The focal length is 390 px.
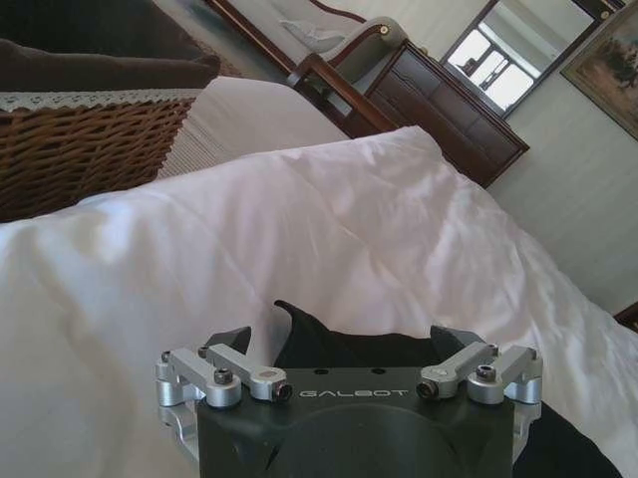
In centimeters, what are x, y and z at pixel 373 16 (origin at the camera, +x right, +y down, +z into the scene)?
(41.9, -181.0, 310.5)

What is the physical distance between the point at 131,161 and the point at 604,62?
3.351m

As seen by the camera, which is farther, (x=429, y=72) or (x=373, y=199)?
(x=429, y=72)

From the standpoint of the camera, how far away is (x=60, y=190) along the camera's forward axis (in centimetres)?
37.7

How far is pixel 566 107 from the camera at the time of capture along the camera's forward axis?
9.388 feet

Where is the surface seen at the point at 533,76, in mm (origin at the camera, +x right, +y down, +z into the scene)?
(1556, -1225, 2846)

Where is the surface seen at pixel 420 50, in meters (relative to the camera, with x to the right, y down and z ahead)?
(0.688, -1.338, 2.700)

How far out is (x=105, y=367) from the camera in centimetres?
16.9

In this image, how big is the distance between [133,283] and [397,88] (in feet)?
9.503

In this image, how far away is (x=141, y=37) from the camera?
457 mm

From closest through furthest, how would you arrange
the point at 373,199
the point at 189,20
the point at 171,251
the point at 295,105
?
the point at 171,251, the point at 373,199, the point at 295,105, the point at 189,20

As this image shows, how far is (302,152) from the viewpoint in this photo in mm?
495

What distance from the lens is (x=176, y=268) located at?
223 mm

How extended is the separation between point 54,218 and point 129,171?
0.928 feet

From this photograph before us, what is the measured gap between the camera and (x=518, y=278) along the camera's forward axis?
0.792 m

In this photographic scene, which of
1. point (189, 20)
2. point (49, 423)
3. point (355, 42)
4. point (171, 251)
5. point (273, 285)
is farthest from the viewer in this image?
point (189, 20)

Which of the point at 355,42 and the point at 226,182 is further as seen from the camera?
the point at 355,42

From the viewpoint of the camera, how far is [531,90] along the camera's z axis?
2874mm

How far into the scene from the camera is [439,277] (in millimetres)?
557

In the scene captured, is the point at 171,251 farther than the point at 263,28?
No

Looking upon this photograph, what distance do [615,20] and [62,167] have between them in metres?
3.473

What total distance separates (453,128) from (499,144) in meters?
0.332

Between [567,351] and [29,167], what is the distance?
82.1 cm
